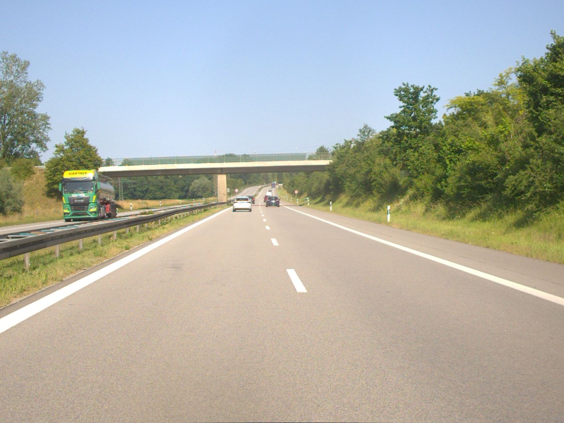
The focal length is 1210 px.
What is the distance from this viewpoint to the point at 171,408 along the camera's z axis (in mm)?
8636

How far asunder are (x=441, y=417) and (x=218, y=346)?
13.6ft

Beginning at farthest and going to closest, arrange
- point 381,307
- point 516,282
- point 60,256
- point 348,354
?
point 60,256, point 516,282, point 381,307, point 348,354

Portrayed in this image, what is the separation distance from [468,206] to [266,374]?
179 feet

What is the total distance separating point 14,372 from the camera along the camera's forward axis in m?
10.2

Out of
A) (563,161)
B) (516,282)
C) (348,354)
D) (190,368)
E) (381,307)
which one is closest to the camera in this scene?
(190,368)

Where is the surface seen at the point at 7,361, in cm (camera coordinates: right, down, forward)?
(-247, 135, 1089)

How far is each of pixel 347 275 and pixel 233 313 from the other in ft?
25.0

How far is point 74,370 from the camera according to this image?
33.9ft

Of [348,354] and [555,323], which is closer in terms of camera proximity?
[348,354]

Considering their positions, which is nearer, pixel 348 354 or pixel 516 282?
pixel 348 354

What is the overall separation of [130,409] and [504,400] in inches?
109

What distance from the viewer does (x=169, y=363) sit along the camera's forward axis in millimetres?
10862

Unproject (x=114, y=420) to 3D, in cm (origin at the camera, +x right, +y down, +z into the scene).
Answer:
(-114, 141, 823)

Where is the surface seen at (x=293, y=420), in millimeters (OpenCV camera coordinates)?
(77, 1400, 8143)

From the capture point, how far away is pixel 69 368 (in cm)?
1049

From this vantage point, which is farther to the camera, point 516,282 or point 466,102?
point 466,102

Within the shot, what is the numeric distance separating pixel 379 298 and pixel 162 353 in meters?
6.70

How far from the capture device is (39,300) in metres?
17.0

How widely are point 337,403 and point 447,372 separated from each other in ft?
6.25

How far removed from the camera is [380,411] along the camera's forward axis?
8490 millimetres

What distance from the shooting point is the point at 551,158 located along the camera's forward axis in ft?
159

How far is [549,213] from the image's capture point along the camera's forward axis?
150 ft
